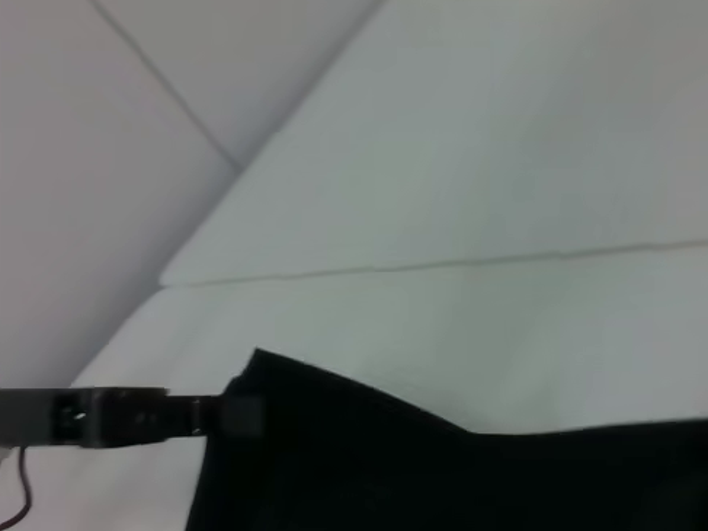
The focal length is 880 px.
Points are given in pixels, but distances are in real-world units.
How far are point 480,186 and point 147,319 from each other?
14.00 inches

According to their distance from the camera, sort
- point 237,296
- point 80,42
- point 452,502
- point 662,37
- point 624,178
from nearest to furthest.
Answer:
point 452,502 < point 624,178 < point 662,37 < point 237,296 < point 80,42

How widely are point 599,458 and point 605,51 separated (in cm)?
37.0

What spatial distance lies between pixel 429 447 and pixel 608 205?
178mm

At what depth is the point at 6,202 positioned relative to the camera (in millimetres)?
822

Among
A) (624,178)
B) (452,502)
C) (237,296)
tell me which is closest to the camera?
(452,502)

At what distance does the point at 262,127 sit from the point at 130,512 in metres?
0.520

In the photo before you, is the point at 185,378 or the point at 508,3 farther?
the point at 508,3

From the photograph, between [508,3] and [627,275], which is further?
[508,3]

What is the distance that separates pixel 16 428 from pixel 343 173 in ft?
1.358

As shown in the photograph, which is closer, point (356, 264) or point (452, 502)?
point (452, 502)

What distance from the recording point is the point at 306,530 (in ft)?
1.436

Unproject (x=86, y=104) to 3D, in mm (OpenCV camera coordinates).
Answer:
(-255, -154, 863)

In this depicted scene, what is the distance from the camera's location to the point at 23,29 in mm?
823

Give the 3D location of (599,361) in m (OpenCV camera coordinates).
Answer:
(0.116, 0.045, 0.412)

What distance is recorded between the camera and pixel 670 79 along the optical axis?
1.833 feet

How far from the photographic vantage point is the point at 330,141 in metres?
0.853

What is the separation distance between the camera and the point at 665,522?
0.317m

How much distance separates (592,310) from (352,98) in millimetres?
518

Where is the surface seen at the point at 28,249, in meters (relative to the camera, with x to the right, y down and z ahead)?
(-0.302, -0.014, 0.835)

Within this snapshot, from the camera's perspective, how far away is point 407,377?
49.6 cm

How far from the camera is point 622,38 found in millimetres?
638

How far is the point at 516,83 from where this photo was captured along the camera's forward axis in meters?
0.692
